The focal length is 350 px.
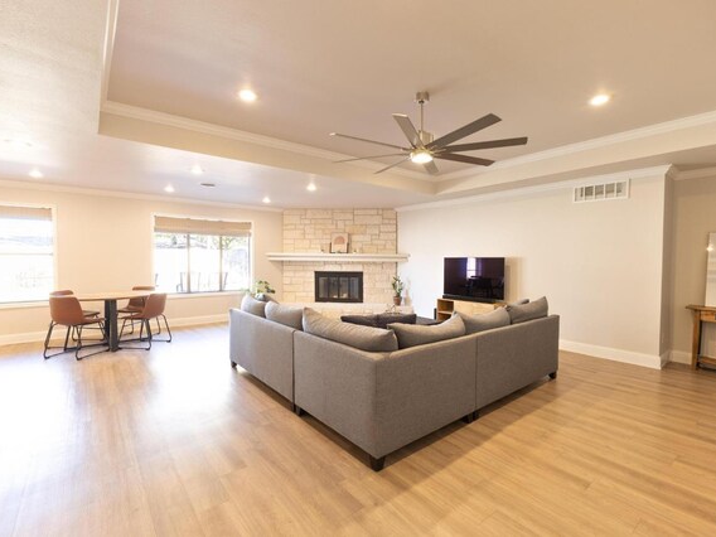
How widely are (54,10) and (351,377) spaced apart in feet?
8.25

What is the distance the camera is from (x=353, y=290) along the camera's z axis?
8.03 metres

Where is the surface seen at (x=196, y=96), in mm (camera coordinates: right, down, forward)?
(-1453, -1553, 3204)

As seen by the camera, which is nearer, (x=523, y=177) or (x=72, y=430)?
(x=72, y=430)

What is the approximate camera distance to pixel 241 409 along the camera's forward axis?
3.21 m

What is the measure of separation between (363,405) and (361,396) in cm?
6

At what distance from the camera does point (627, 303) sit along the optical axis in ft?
14.7

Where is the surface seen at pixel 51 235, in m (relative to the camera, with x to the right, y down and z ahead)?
(-4.98, -0.55, 5.88)

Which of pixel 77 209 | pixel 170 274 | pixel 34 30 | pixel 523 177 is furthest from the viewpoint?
pixel 170 274

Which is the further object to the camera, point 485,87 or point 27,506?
point 485,87

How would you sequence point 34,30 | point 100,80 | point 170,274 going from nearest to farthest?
point 34,30, point 100,80, point 170,274

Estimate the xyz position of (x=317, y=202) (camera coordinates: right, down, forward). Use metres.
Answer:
(-0.82, -1.35, 7.12)

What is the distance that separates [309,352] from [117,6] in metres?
2.51

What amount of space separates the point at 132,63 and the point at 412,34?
2.09m

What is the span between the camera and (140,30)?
2.30m

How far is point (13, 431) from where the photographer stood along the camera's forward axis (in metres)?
2.85

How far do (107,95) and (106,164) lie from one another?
1.62 metres

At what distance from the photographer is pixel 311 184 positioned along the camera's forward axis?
17.7ft

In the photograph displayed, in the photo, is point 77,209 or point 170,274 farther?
point 170,274

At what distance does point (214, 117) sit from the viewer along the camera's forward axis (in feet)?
12.1

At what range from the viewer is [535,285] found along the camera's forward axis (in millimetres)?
5425

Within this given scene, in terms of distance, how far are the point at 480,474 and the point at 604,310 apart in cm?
368

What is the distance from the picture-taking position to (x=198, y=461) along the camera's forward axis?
2.39 metres
